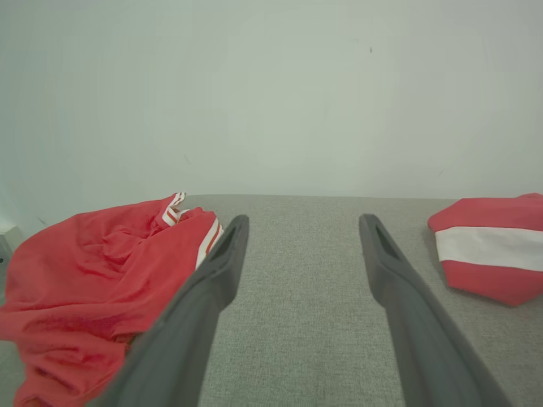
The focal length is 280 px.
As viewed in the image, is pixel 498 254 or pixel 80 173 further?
pixel 80 173

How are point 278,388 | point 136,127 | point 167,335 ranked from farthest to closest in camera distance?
point 136,127, point 278,388, point 167,335

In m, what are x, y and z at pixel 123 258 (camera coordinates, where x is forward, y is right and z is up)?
(0.307, -0.157, -0.059)

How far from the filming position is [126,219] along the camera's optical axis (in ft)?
1.199

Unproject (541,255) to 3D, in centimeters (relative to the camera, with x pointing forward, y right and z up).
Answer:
(20.8, 23.6, -4.5)

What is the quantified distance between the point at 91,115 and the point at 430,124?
30.55 inches

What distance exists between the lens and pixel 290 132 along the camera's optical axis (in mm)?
626

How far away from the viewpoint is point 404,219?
0.383 meters

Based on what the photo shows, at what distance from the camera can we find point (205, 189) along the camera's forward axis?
717 mm

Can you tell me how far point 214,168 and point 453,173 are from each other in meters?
0.569

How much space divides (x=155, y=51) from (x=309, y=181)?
432 mm

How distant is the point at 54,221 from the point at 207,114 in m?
0.579

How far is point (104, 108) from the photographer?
0.680 metres

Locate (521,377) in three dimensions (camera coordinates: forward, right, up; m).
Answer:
(0.174, 0.188, -0.131)

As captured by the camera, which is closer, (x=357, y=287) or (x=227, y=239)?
(x=227, y=239)

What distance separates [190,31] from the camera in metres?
0.585

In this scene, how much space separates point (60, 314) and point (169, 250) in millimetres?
105

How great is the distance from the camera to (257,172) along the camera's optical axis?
675 millimetres

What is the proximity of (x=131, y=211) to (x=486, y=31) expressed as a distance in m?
0.697

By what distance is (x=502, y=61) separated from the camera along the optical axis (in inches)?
19.62

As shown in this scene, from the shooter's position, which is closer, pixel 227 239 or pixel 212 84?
pixel 227 239

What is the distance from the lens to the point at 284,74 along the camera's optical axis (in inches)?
22.97

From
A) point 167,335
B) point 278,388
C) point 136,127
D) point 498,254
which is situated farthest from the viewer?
point 136,127
